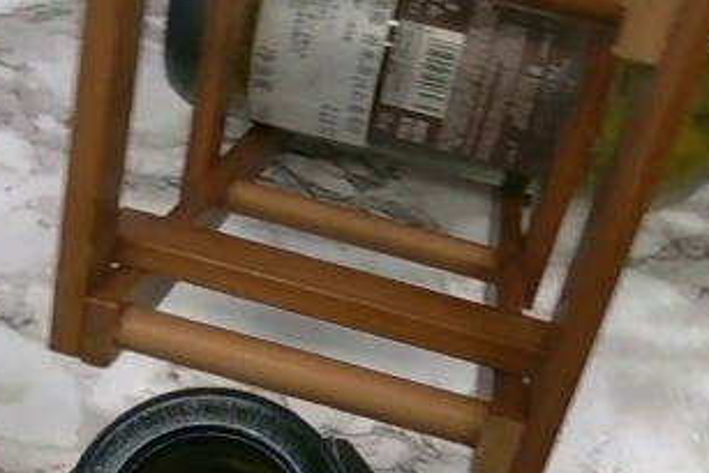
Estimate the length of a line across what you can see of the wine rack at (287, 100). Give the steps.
Physical size ~ 12.9 cm
Edges: (79, 79), (671, 141)
Apparent size = sqrt((671 - 79)**2 + (141 - 79)**2) = 595 px
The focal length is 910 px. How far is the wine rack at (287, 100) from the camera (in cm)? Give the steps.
Depth = focal length * physical size / apparent size = 910 * 12.9 / 595 = 19.7 cm
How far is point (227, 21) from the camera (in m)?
0.297
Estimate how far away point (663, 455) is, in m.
0.381
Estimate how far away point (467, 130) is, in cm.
32.2
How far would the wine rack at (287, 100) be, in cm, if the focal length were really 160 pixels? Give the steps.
Depth = focal length * physical size / apparent size = 160 * 12.9 / 595 = 3.5 cm
